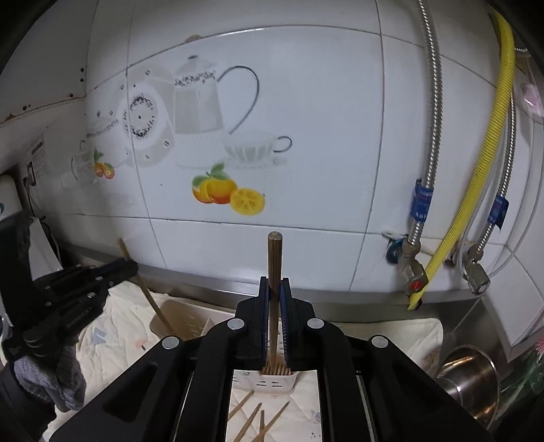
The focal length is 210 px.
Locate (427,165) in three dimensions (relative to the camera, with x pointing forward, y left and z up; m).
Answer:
(0.162, -0.160, 0.067)

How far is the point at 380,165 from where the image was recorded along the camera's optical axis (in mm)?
206

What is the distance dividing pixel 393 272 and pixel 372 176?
15.8 centimetres

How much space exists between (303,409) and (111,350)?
1.272 feet

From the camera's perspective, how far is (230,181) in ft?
0.82

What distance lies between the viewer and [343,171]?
22.0 cm

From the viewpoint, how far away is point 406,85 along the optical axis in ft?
0.49

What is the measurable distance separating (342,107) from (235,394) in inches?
16.61

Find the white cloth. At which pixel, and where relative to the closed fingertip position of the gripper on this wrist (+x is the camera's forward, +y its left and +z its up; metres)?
(112, 337), offset (0.183, 0.345, -0.193)

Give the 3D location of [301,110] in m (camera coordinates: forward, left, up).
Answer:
(0.193, -0.032, 0.127)

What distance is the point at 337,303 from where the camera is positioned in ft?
0.99

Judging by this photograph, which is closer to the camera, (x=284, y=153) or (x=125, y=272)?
(x=125, y=272)

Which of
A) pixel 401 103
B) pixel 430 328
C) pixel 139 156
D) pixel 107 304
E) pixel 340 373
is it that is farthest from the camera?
pixel 107 304

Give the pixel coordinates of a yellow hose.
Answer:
(489, 143)

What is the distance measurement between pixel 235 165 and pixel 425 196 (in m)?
0.22

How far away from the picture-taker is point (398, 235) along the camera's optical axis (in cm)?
24.3

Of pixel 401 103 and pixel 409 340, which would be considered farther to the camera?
pixel 409 340

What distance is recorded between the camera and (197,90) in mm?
194

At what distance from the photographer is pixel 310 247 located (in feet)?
0.92
